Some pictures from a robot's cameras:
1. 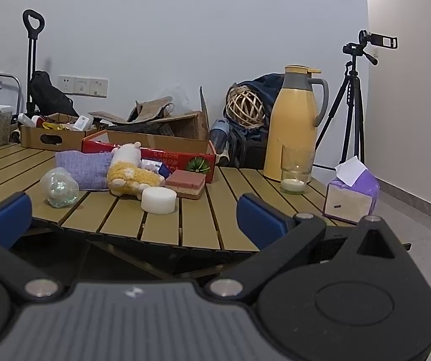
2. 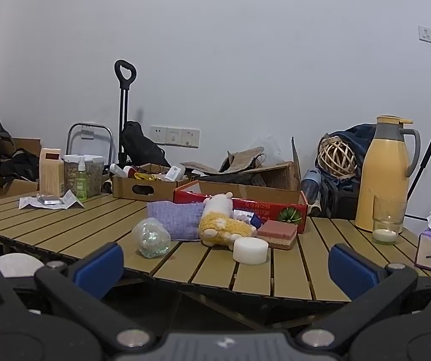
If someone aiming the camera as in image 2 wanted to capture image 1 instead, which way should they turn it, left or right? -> Right
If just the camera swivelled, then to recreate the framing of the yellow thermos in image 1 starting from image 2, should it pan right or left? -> Right
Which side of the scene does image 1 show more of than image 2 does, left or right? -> Right
